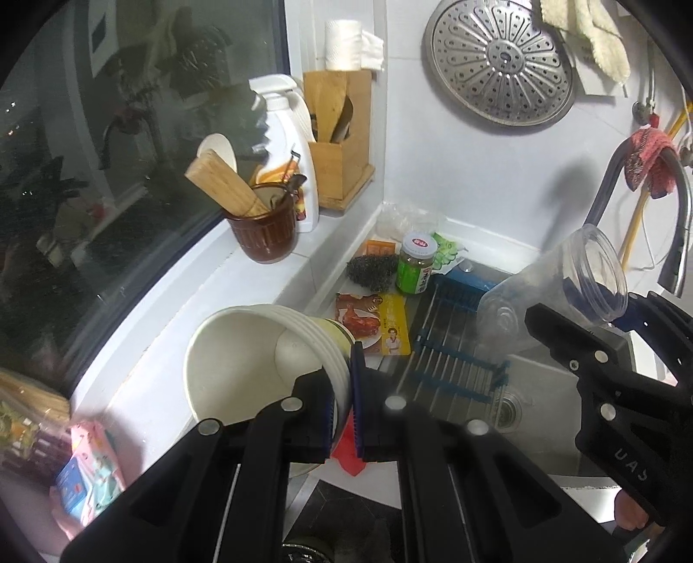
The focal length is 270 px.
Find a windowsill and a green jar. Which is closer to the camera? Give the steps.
Windowsill: pixel (131, 386), depth: about 25.1 cm
Green jar: pixel (419, 249), depth: about 41.0 cm
Comparison: 25.1 < 41.0
Answer: windowsill
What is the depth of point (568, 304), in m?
0.09
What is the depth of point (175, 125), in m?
0.26
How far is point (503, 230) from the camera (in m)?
0.55
